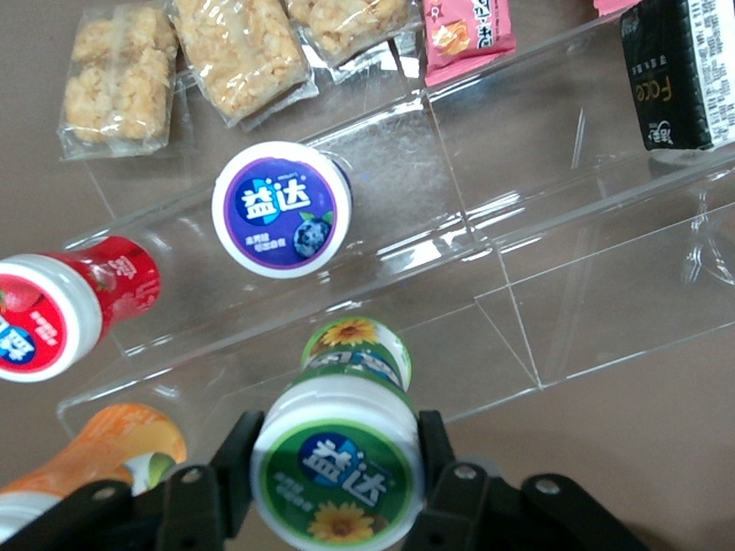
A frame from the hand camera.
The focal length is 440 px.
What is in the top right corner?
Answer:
It is a black box with a white printed side panel.
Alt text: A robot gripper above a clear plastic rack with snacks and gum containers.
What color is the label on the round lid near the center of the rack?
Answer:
Purple
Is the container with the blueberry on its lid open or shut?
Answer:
It is shut, with its white-rimmed lid on.
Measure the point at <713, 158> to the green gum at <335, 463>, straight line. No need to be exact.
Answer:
21 cm
